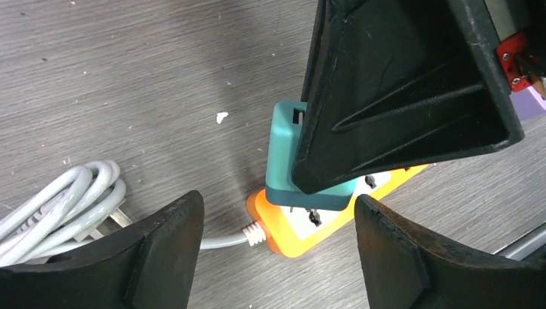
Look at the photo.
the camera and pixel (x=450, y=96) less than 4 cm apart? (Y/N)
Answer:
N.
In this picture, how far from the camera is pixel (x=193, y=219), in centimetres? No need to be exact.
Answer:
13 cm.
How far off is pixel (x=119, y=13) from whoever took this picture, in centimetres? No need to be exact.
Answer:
24 cm.
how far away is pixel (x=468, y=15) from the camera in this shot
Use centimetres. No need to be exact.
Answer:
7 cm.
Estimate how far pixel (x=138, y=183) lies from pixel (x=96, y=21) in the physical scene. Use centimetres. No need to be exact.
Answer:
12 cm.
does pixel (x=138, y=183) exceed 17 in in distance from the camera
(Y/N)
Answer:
N.
